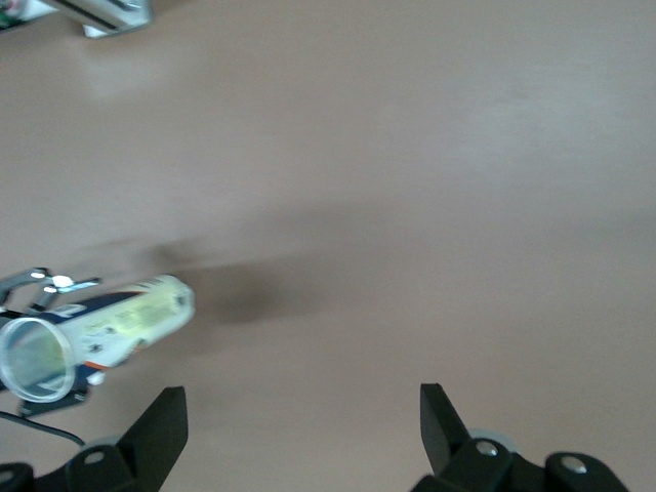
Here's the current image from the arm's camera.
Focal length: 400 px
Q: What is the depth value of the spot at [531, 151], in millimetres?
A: 438 millimetres
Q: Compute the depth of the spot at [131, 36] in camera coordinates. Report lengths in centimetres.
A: 48.6 centimetres
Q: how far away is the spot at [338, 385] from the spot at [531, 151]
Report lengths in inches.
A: 14.7 inches
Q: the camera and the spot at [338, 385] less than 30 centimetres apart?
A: No
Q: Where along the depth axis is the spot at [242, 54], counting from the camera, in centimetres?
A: 47.0 centimetres
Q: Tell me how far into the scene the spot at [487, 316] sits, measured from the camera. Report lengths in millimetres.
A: 481 millimetres
